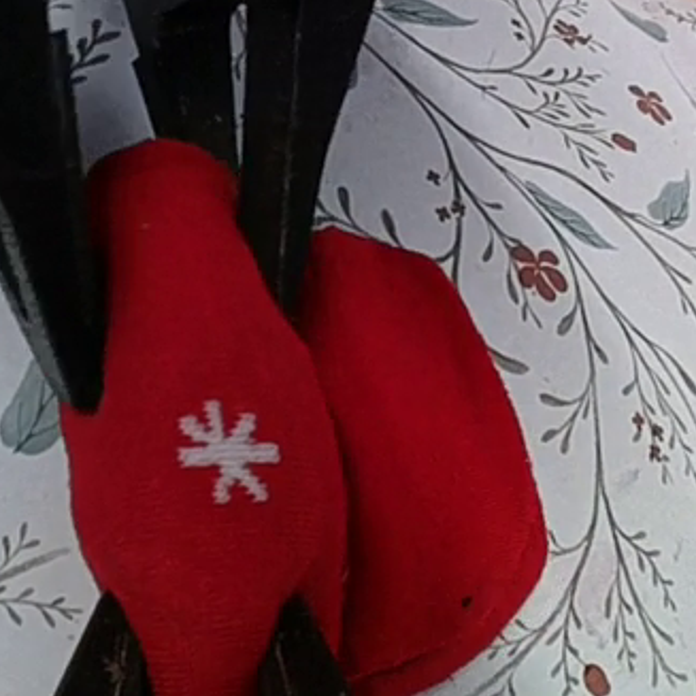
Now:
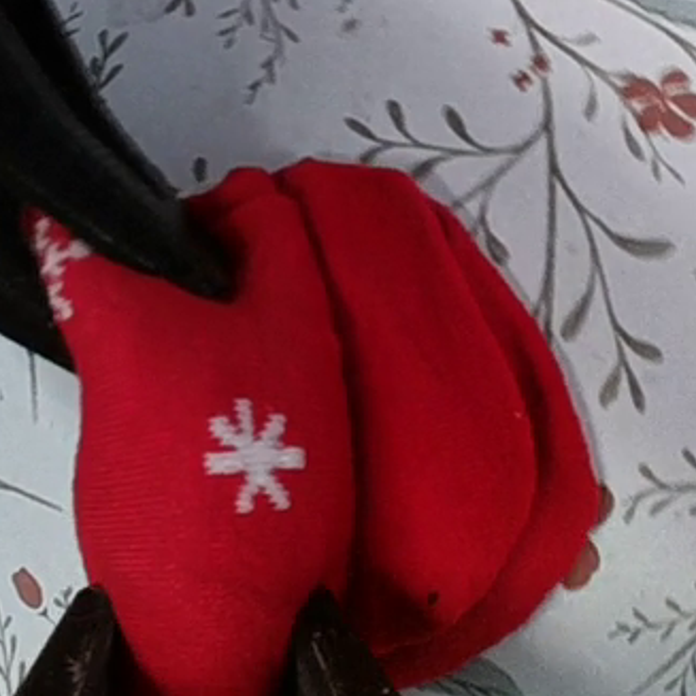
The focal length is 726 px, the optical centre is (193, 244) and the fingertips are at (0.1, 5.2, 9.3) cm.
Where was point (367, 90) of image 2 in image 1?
[325, 172]
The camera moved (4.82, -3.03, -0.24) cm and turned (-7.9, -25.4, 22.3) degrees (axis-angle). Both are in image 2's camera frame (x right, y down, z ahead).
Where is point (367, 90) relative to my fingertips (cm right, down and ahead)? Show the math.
Same point in image 1: (325, 172)
Lens distortion: small
Corrected for the turn = (325, 172) rotated by (7.9, 25.4, -22.3) degrees = (643, -83)
Parallax in x = 643 - 367 = 276 px
Pixels from centre = 643 - 193 = 450 px
Depth = (focal length * move right - pixels from centre * move ahead) / parallax = (726 * 4.82 - 450 * (-0.24)) / 276 = (3499.32 - (-108)) / 276 = 3607.32 / 276 = 13.1 cm
Right of the camera ≈ 3.3 cm
Down from the camera ≈ -2.9 cm
From the fingertips = (right, down, depth) - fingertips = (3.3, -2.9, 13.1) - (0.1, 5.2, 9.3) = (3.2, -8.1, 3.8) cm
Would closing now pinch that exact spot? no
